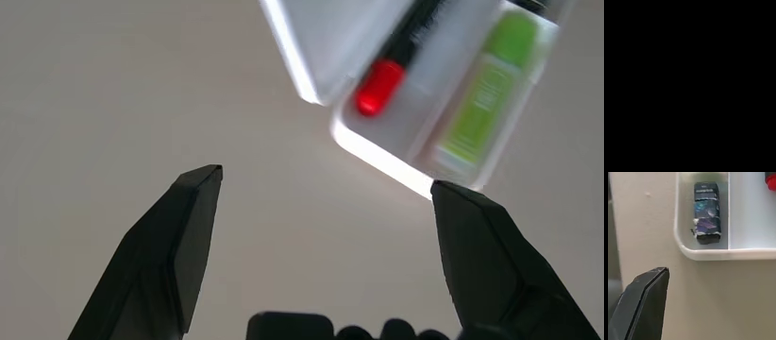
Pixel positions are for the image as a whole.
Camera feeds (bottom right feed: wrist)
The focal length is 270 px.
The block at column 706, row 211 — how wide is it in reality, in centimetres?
1.8
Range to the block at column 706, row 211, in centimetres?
19.1
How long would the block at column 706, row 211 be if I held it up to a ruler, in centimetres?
4.4
